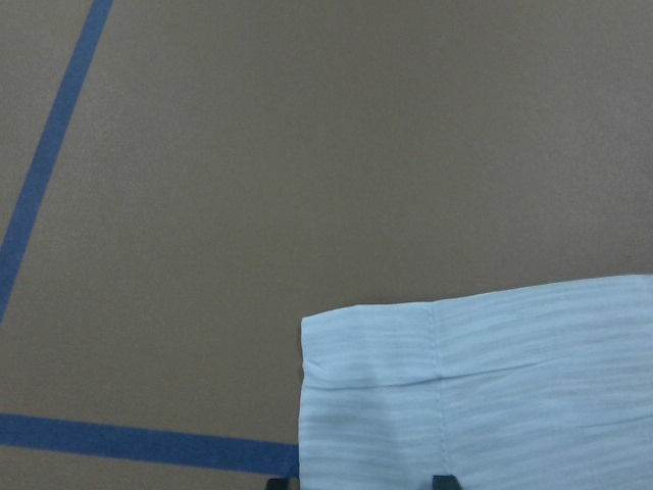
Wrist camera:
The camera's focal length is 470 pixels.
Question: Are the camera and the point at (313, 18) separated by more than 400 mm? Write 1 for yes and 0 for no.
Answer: 0

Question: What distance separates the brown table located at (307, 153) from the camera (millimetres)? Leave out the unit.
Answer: 201

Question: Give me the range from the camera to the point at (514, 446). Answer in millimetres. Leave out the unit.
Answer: 155

